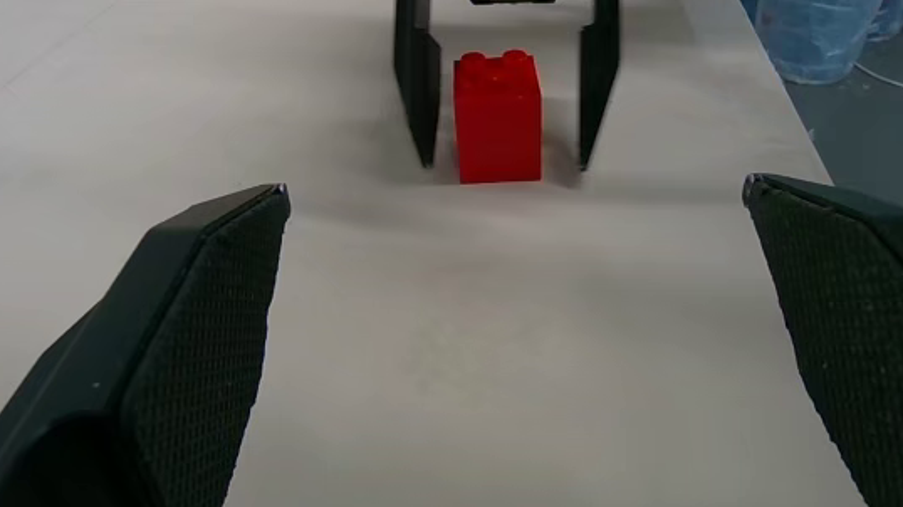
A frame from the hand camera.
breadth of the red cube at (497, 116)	3.1 cm
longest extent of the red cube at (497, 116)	4.7 cm
